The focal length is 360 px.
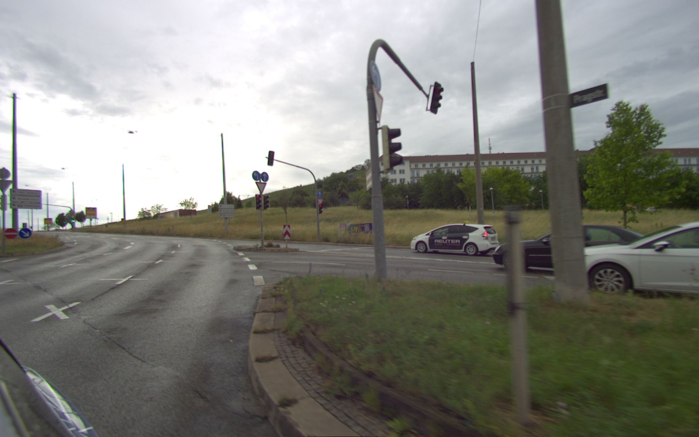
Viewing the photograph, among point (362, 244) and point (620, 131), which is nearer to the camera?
point (620, 131)

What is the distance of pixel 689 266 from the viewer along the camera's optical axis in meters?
6.08

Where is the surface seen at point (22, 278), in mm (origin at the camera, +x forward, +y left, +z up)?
(12257, 10863, -2018)

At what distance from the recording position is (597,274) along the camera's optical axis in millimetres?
6935

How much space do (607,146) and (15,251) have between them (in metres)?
37.2

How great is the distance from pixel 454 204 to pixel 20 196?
216 ft

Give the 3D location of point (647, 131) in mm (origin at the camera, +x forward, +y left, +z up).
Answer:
(19380, -16161, 4450)

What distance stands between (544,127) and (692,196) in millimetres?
63089

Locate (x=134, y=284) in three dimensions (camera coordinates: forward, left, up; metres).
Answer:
(10.39, 6.01, -1.86)

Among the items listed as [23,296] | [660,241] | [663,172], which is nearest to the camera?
[660,241]

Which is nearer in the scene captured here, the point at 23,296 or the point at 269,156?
the point at 23,296

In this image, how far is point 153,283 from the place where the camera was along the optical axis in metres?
10.4

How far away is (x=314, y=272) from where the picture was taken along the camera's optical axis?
39.2 ft

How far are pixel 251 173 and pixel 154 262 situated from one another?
6.87 metres

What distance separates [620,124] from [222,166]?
3704 centimetres

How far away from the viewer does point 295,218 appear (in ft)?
224

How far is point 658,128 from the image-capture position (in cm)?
1926

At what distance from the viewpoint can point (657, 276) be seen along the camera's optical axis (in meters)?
6.31

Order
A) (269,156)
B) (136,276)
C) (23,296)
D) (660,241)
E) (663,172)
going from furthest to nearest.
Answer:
(269,156)
(663,172)
(136,276)
(23,296)
(660,241)

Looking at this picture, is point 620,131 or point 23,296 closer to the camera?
point 23,296

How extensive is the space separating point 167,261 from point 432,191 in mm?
67954

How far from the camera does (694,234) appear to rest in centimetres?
628

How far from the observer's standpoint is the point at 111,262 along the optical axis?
17903 mm
